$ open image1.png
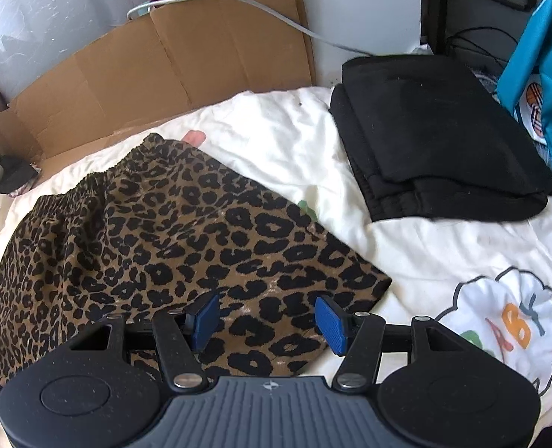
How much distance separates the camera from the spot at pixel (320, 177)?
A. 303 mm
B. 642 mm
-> A.
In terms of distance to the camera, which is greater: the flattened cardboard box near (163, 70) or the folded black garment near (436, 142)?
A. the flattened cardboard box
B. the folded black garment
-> A.
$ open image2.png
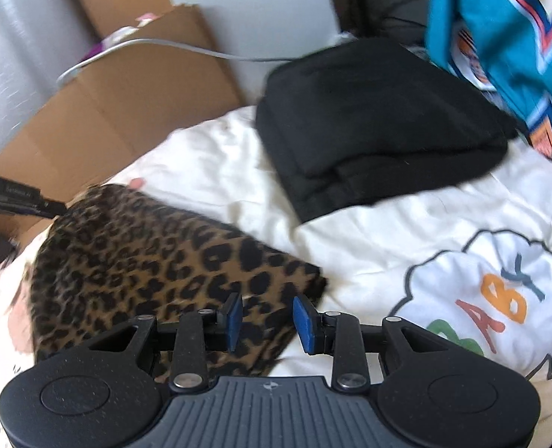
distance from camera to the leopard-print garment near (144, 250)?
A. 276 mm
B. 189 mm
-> A.
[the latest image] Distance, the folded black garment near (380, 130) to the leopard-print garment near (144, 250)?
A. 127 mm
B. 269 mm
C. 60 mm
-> B.
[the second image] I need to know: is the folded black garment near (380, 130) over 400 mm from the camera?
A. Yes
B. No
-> B.
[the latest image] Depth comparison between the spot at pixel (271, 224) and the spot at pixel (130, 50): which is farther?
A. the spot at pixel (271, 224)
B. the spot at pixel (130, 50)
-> B.
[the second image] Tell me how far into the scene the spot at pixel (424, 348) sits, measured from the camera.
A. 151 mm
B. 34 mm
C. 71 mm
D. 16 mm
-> C.
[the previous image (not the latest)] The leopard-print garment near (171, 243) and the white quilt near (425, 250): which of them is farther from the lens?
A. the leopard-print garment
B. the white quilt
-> A.
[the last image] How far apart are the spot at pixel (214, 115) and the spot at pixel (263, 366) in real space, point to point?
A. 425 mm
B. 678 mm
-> A.
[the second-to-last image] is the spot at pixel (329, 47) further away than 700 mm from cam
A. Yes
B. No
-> B.
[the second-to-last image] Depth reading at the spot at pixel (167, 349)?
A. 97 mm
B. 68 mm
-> B.
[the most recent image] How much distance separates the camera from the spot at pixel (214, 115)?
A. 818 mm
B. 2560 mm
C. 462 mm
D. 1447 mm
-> C.
